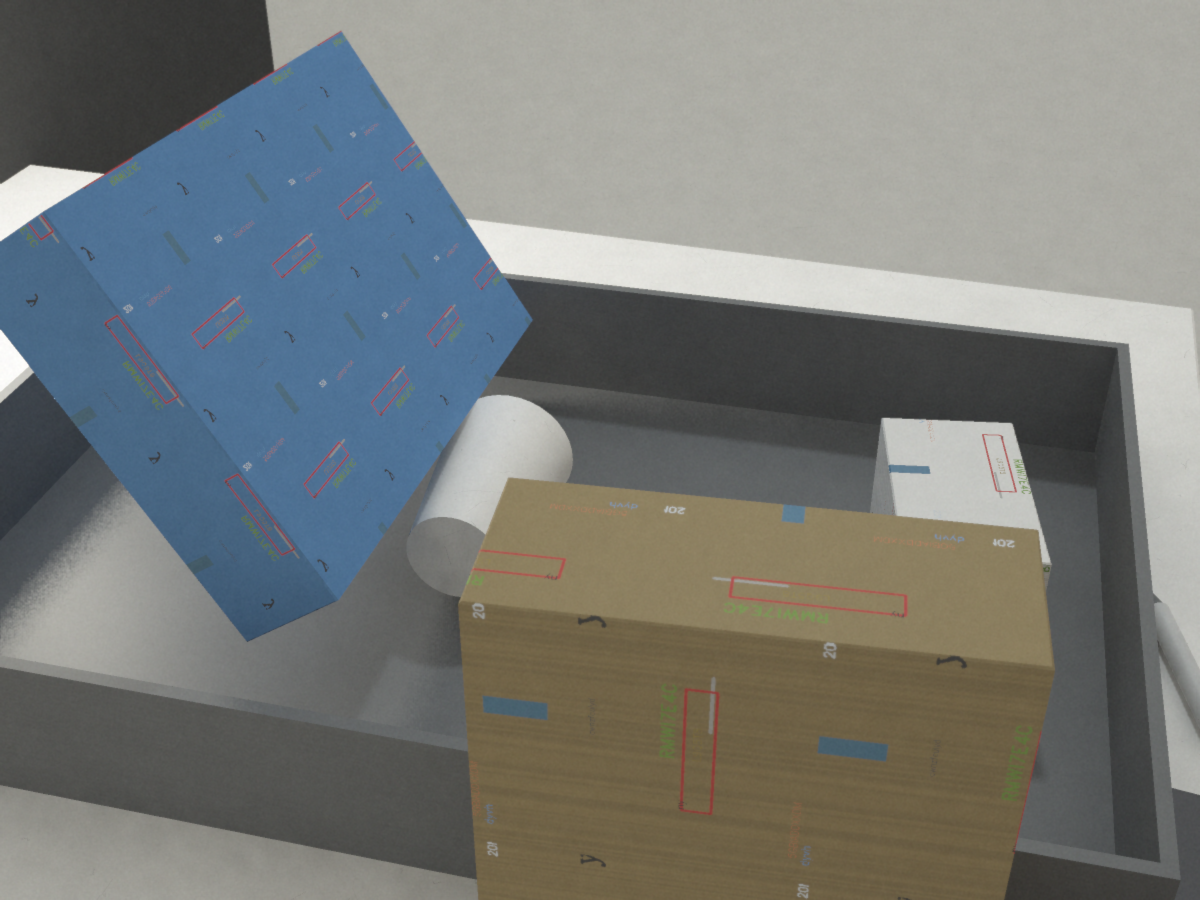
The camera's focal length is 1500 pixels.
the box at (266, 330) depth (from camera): 26.9 inches
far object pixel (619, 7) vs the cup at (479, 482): Pixel (619, 7)
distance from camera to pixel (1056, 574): 31.4 inches
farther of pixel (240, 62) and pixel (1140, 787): Pixel (240, 62)
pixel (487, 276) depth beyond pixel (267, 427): 9.0 inches
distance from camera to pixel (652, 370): 37.0 inches
